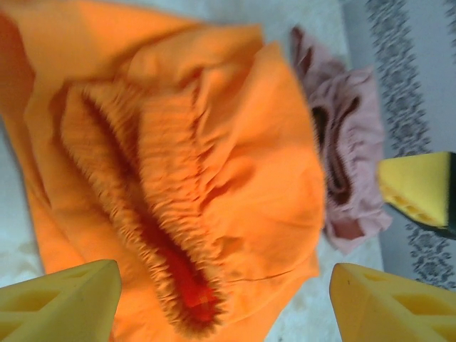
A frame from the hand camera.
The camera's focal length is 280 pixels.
Prompt: where's the orange cloth at [160, 132] from the tool tip, lateral vertical and depth
Response: 3.8 centimetres to the left, 2.2 centimetres up and 8.7 centimetres forward in the hand's frame.

Prompt: How far away from the fingertips is the pink cloth at [343, 97]?
Response: 36.5 centimetres away.

